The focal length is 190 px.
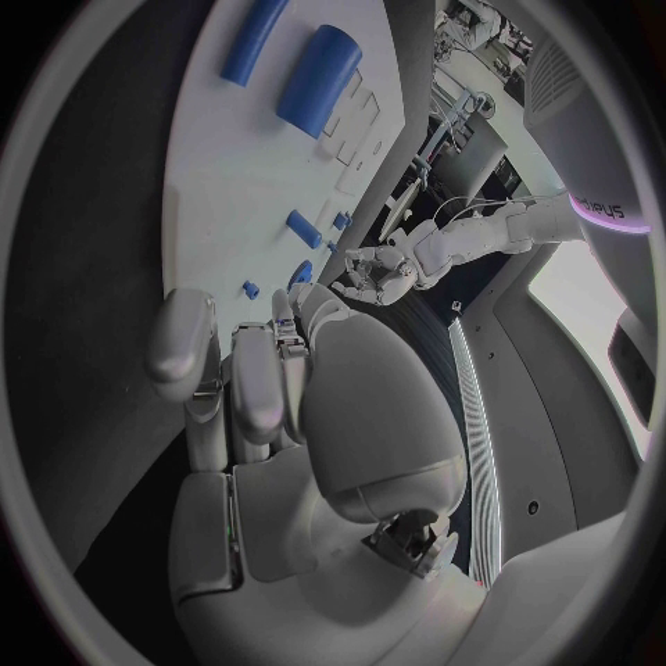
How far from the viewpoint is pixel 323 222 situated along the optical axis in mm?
273

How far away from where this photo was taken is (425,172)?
1.027 m

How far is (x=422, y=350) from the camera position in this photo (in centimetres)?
186.5

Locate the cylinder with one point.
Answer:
(315, 82)

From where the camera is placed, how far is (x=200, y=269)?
0.379 feet

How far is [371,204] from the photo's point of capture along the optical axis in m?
0.491

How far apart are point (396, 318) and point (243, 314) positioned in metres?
1.812

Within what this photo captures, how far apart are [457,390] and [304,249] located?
2.452 m

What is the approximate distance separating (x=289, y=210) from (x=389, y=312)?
5.772ft

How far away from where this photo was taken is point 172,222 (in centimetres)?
7.7

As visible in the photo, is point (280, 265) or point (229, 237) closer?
point (229, 237)

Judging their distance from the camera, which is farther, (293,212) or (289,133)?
(293,212)

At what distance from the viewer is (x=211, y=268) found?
0.127m

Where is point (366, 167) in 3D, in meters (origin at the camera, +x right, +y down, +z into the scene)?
(0.064, -0.222, 0.262)

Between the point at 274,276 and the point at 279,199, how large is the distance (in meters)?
0.097

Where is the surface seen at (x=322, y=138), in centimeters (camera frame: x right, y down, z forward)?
(-0.6, -15.4, 14.6)

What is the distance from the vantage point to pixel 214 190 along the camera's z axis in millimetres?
92

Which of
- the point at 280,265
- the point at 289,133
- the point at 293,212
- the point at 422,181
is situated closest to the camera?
the point at 289,133
